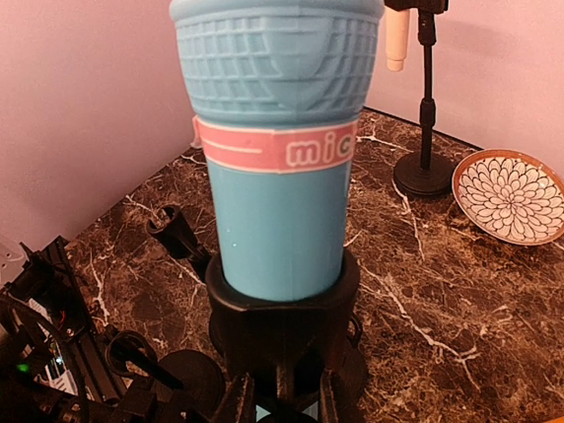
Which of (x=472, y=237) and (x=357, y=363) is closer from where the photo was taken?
(x=357, y=363)

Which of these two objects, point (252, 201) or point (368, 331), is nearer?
point (252, 201)

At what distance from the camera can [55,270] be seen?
0.582 m

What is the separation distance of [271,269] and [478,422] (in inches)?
14.47

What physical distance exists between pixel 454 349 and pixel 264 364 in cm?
35.6

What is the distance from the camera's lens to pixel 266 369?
0.286ft

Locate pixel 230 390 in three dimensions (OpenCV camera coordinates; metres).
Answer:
(-0.014, 0.047, 0.080)

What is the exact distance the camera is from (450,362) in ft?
1.102

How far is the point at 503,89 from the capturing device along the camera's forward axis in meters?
0.469

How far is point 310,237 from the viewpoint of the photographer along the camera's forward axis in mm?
76

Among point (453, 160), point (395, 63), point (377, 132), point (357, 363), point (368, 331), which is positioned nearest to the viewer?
point (357, 363)

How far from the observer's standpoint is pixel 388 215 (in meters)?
0.510

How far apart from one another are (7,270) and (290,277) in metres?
0.530

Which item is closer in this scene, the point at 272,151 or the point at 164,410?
the point at 272,151

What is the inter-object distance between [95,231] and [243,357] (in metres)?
0.693

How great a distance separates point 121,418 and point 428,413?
311mm

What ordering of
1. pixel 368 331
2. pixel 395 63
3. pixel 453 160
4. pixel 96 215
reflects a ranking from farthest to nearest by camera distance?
pixel 96 215, pixel 453 160, pixel 395 63, pixel 368 331

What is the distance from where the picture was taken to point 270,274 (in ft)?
0.259

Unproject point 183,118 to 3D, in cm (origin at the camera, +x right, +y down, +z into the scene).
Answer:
(-24.3, -23.0, 79.4)

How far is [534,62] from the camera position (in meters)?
0.393

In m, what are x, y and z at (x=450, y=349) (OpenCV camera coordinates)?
(0.201, 0.165, 0.347)

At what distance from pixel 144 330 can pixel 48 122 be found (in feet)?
1.536

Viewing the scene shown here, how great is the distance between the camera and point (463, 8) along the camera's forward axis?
428 millimetres
